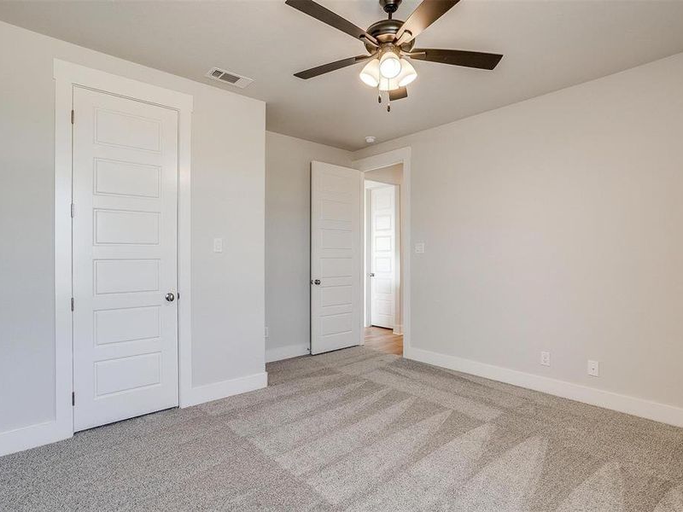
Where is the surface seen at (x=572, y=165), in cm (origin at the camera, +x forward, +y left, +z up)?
(314, -197, 77)

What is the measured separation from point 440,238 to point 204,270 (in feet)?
8.22

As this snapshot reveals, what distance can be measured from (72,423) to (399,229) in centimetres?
470

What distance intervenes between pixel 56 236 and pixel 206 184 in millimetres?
1103

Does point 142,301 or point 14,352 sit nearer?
point 14,352

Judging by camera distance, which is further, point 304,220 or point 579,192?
point 304,220

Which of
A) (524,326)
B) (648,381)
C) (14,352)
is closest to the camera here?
(14,352)

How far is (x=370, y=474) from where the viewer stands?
2.05m

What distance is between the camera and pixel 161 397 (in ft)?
9.43

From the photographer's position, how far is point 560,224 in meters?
3.22

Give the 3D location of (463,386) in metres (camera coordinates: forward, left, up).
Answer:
(3.43, -1.14, -1.22)

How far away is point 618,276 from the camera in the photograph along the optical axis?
290 cm

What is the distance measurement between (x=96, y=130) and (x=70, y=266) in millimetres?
968

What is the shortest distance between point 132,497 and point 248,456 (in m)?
0.63

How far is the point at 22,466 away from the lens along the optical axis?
2.13 metres

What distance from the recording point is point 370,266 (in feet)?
21.0

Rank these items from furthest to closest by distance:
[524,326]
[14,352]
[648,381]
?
1. [524,326]
2. [648,381]
3. [14,352]

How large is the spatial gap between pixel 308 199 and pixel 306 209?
0.44ft

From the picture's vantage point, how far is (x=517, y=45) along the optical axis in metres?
2.48

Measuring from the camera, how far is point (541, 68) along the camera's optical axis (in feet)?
9.21

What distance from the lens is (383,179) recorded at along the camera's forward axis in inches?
229

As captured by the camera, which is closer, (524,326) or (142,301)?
(142,301)

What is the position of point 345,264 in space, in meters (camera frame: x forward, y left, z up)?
(4.84, -0.05, -0.12)
